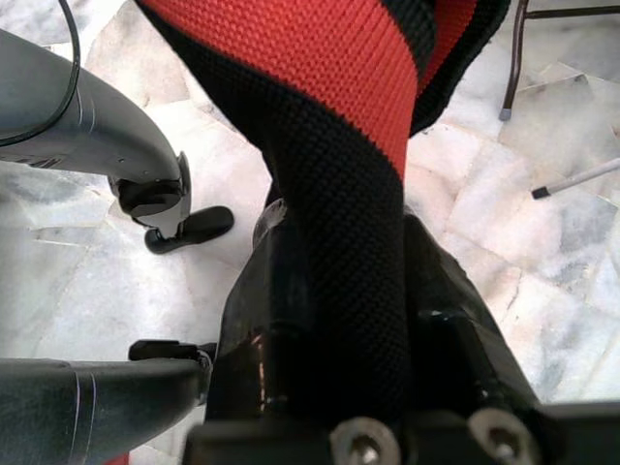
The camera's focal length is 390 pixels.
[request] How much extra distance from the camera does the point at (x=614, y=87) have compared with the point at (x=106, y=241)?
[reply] Depth difference is 19 cm.
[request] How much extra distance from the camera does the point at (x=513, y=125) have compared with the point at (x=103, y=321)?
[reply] Depth difference is 19 cm.
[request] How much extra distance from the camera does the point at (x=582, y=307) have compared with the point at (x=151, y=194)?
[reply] Depth difference is 41 cm.
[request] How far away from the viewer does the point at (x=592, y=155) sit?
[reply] Roughly 98 cm.
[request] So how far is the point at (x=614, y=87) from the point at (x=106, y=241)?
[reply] Around 132 cm, point to point.
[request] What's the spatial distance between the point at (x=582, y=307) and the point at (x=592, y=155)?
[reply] That's roughly 39 cm.
